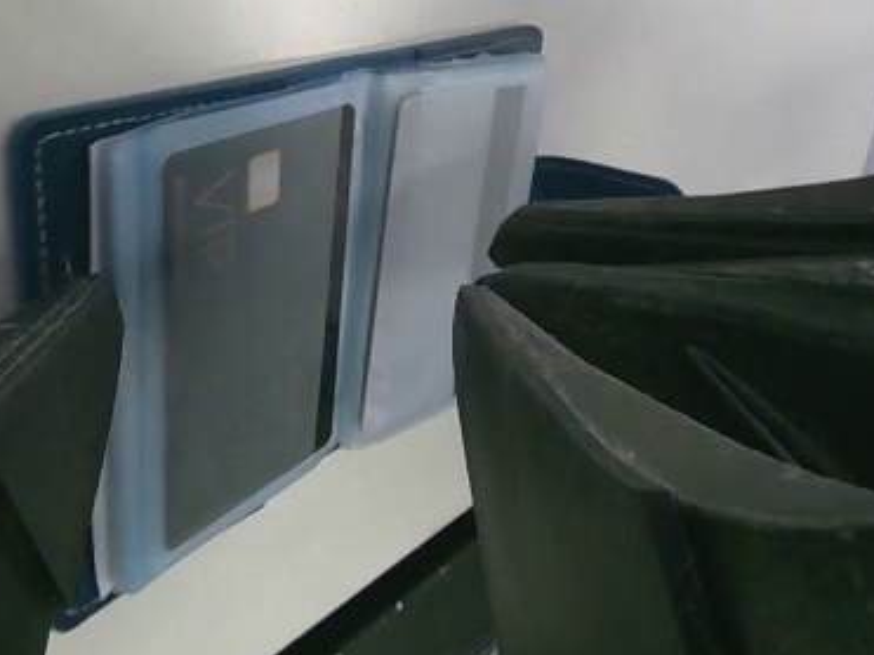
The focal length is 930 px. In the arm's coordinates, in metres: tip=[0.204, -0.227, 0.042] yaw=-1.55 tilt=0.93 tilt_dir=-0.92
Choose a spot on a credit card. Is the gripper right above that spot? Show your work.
Credit card: at (257, 199)
Spot straight below the gripper: (171, 242)
Error right in the picture ≈ 0.022 m
Error up in the picture ≈ 0.002 m
Picture right, in the arm's axes = (cos(yaw), sin(yaw)) = (cos(-1.55), sin(-1.55)) = (0.021, -1.000)
Picture up, in the arm's axes = (-sin(yaw), cos(yaw)) = (1.000, 0.021)
Move = error right × picture right + error up × picture up = 0.022 × (0.021, -1.000) + 0.002 × (1.000, 0.021) = (0.002, -0.022) m
New position = tip + move = (0.204, -0.227) + (0.002, -0.022) = (0.206, -0.249) m
Length of the move = √(0.002² + (-0.022)²) = 0.022 m
Lined up (within 0.02 m)? 0.022 ≥ 0.02, so no
